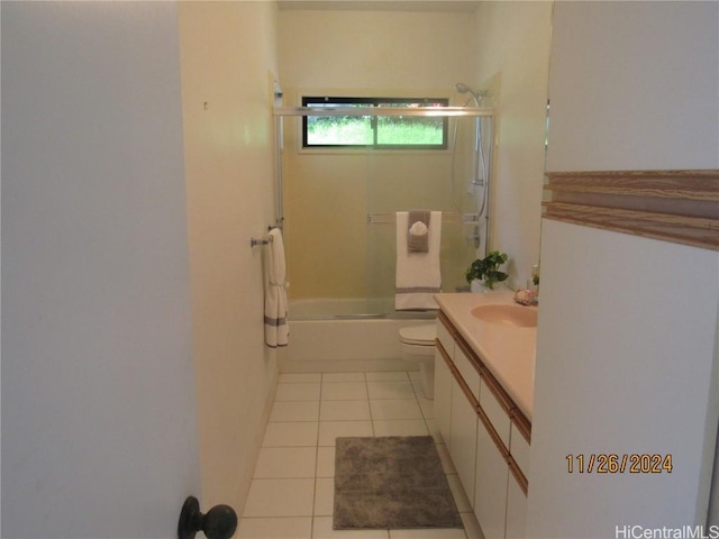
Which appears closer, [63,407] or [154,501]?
[63,407]

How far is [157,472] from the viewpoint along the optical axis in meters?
0.63

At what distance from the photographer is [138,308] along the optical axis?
58cm

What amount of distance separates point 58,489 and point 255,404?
2251 mm

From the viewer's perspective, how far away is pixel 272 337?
9.48 feet

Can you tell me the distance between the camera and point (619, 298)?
696 millimetres

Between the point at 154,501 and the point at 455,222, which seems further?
the point at 455,222

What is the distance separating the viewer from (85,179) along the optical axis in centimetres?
47

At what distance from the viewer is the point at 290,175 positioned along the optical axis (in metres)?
4.27

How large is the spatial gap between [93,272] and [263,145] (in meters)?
2.76

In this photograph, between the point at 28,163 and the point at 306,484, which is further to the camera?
the point at 306,484

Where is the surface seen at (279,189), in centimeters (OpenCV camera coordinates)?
(-60, -60, 377)

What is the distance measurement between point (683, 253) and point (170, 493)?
709 mm

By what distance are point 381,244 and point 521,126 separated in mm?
1332

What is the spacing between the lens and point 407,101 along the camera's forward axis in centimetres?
420

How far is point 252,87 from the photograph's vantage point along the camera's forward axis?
8.61 ft

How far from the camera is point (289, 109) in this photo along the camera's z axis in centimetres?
354

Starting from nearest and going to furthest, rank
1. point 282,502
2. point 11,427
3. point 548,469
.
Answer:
1. point 11,427
2. point 548,469
3. point 282,502

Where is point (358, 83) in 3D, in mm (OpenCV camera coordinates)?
(-5, -1528, 4137)

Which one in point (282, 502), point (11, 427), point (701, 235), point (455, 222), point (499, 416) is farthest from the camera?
point (455, 222)

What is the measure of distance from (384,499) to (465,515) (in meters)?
0.36

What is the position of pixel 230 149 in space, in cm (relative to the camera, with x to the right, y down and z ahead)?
(-52, -49, 205)

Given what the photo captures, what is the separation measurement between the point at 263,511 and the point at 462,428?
3.06 feet
